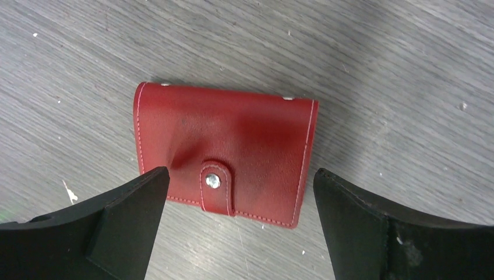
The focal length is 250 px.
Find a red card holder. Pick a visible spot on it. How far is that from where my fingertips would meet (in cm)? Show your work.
Where the fingertips would meet: at (238, 173), depth ≈ 14.9 cm
Red card holder: at (229, 138), depth ≈ 13.7 cm
Forward = object depth - fingertip depth = 13.7 - 14.9 = -1.2 cm
Right of the fingertips ≈ -0.5 cm
Down from the fingertips ≈ -2.1 cm
Total distance = √(forward² + right² + down²) = √((-1.2)² + (-0.5)² + (-2.1)²) = 2.5 cm
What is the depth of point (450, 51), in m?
0.120
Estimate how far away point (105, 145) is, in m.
0.187
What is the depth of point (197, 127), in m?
0.140
